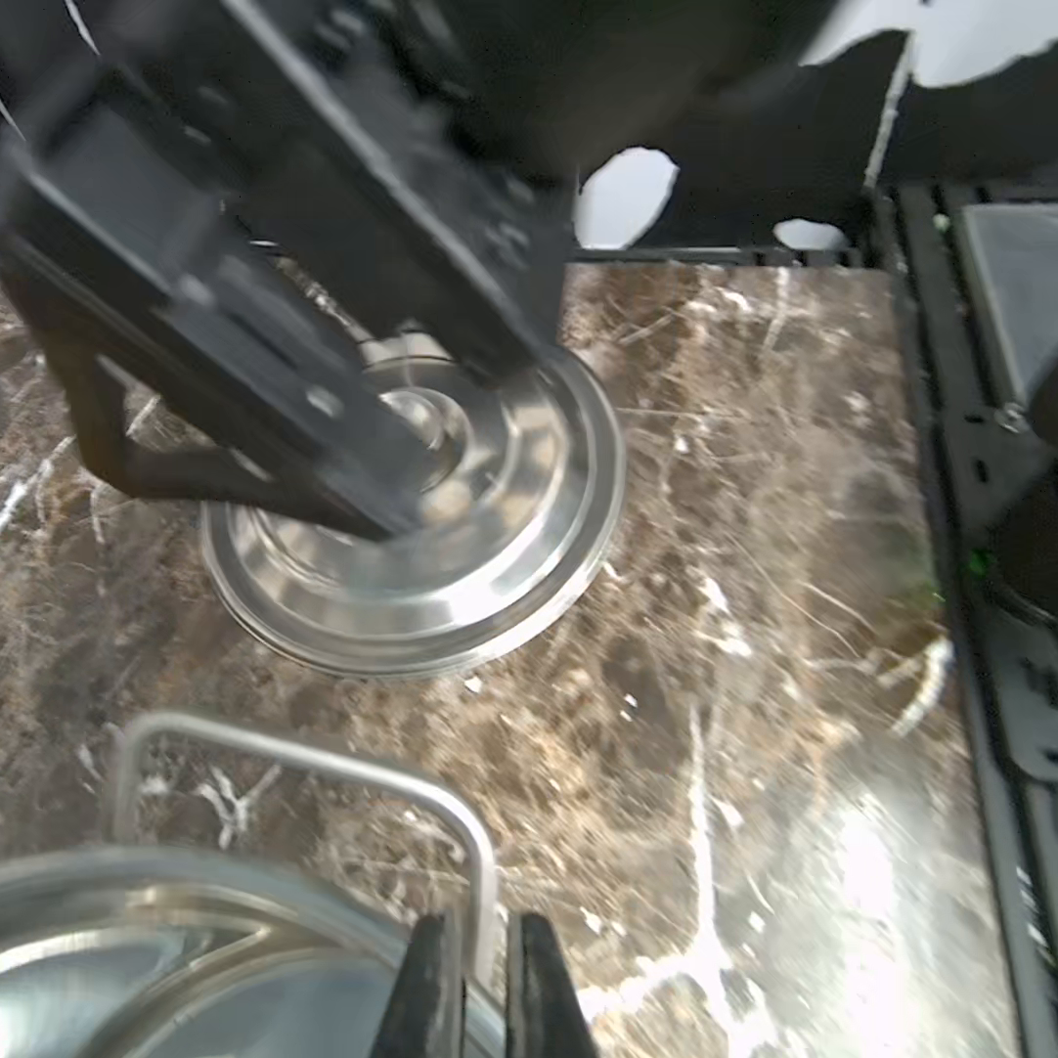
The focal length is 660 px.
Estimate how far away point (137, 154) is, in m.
0.078
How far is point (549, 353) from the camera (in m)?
0.100
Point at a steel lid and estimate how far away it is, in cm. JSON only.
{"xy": [418, 604], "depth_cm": 35.7}
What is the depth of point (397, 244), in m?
0.088
